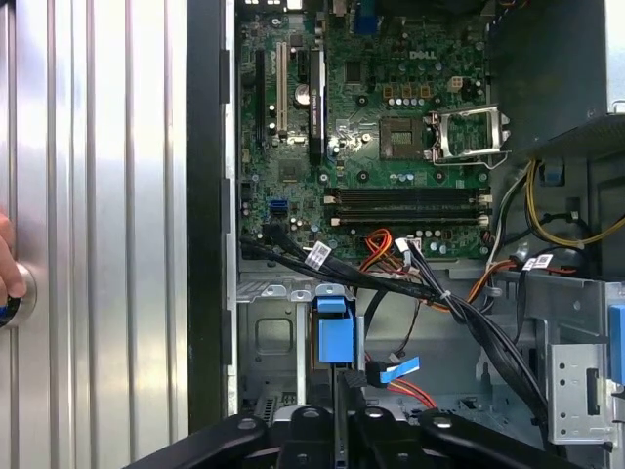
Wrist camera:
What depth does the camera see the blue-tipped connector at x=395, y=370 at, in cm? -> 22.3 cm
depth of point x=290, y=439
(Unit: cm) -> 9.8 cm
how far away is point x=92, y=327 from the camera in this shot
(Unit: cm) -> 39.1 cm
Range to point x=441, y=327, in cm? -> 39.6 cm
